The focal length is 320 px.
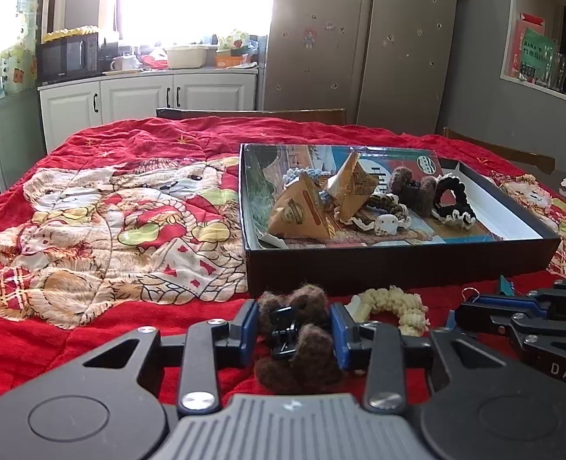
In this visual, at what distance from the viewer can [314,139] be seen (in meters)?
0.52

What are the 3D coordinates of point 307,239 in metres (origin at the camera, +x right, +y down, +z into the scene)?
(0.020, 0.007, 0.264)

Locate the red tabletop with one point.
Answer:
(125, 323)

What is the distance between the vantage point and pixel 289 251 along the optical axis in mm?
195

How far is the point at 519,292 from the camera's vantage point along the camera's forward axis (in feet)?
0.75

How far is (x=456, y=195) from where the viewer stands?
32.7 centimetres

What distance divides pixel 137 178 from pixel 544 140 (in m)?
1.31

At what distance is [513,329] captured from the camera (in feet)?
0.45

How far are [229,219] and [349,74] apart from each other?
4.186 feet

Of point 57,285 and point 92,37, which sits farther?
point 92,37

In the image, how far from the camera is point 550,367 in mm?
104

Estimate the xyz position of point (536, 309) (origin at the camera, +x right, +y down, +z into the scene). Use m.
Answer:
(0.153, 0.049, 0.145)

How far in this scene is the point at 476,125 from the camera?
125.5 cm

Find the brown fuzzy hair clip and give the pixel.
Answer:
(301,342)

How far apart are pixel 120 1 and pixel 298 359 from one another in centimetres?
242.2

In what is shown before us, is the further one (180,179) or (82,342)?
(180,179)

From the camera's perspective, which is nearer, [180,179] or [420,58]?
[180,179]

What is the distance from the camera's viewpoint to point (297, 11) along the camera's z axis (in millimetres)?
1130

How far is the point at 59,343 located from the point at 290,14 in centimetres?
139.6
